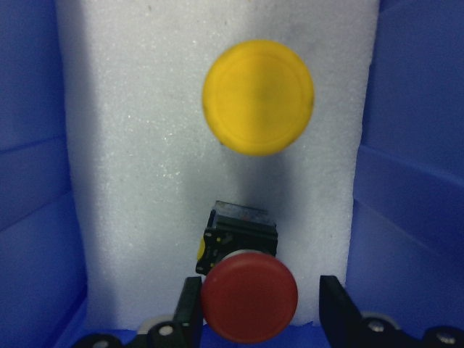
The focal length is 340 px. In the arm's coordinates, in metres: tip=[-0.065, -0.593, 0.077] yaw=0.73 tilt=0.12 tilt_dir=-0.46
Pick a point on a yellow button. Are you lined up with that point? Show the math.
Yellow button: pixel (258, 90)
Where the gripper would land: (259, 295)
Gap right in the image ≈ -0.005 m
Gap up in the image ≈ 0.095 m
Image right, in the arm's axes = (cos(yaw), sin(yaw)) = (cos(0.73), sin(0.73)) = (0.745, 0.667)
Image up, in the arm's axes = (-sin(yaw), cos(yaw)) = (-0.667, 0.745)
Move = gap right × image right + gap up × image up = -0.005 × (0.745, 0.667) + 0.095 × (-0.667, 0.745) = (-0.067, 0.067) m
Goal = tip + move = (-0.065, -0.593) + (-0.067, 0.067) = (-0.132, -0.526) m
Distance to move = √((-0.067)² + 0.067²) = 0.095 m
Lined up (within 0.02 m)? 0.095 ≥ 0.02, so no
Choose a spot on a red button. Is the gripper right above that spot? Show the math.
Red button: pixel (249, 291)
Where the gripper would land: (259, 295)
Gap right in the image ≈ -0.008 m
Gap up in the image ≈ 0.017 m
Image right, in the arm's axes = (cos(yaw), sin(yaw)) = (cos(0.73), sin(0.73)) = (0.745, 0.667)
Image up, in the arm's axes = (-sin(yaw), cos(yaw)) = (-0.667, 0.745)
Move = gap right × image right + gap up × image up = -0.008 × (0.745, 0.667) + 0.017 × (-0.667, 0.745) = (-0.017, 0.007) m
Goal = tip + move = (-0.065, -0.593) + (-0.017, 0.007) = (-0.082, -0.586) m
Distance to move = √((-0.017)² + 0.007²) = 0.018 m
Lined up (within 0.02 m)? 0.018 < 0.02, so yes
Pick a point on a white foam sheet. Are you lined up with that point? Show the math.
White foam sheet: pixel (150, 167)
Where the gripper would land: (259, 295)
Gap right in the image ≈ -0.058 m
Gap up in the image ≈ 0.055 m
Image right, in the arm's axes = (cos(yaw), sin(yaw)) = (cos(0.73), sin(0.73)) = (0.745, 0.667)
Image up, in the arm's axes = (-sin(yaw), cos(yaw)) = (-0.667, 0.745)
Move = gap right × image right + gap up × image up = -0.058 × (0.745, 0.667) + 0.055 × (-0.667, 0.745) = (-0.080, 0.002) m
Goal = tip + move = (-0.065, -0.593) + (-0.080, 0.002) = (-0.145, -0.591) m
Distance to move = √((-0.080)² + 0.002²) = 0.080 m
Lined up (within 0.02 m)? 0.080 ≥ 0.02, so no
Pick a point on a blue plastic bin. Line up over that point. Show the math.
Blue plastic bin: pixel (407, 260)
Where the gripper would land: (259, 295)
Gap right in the image ≈ 0.066 m
Gap up in the image ≈ 0.019 m
Image right, in the arm's axes = (cos(yaw), sin(yaw)) = (cos(0.73), sin(0.73)) = (0.745, 0.667)
Image up, in the arm's axes = (-sin(yaw), cos(yaw)) = (-0.667, 0.745)
Move = gap right × image right + gap up × image up = 0.066 × (0.745, 0.667) + 0.019 × (-0.667, 0.745) = (0.036, 0.058) m
Goal = tip + move = (-0.065, -0.593) + (0.036, 0.058) = (-0.029, -0.535) m
Distance to move = √(0.036² + 0.058²) = 0.068 m
Lined up to begin with (within 0.02 m)? 0.068 ≥ 0.02, so no
